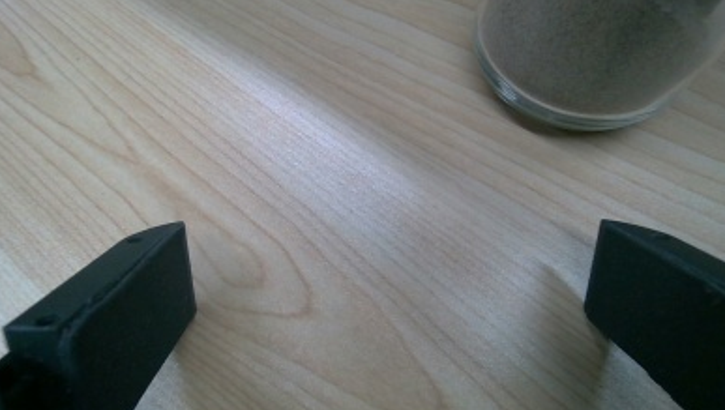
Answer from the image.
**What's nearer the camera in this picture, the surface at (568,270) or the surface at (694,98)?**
The surface at (568,270)

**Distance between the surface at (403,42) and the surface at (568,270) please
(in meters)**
0.067 metres

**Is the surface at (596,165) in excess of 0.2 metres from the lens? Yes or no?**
No

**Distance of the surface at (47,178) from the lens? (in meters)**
0.084 metres

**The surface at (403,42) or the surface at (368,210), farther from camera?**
The surface at (403,42)

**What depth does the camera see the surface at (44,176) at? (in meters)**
0.084 metres

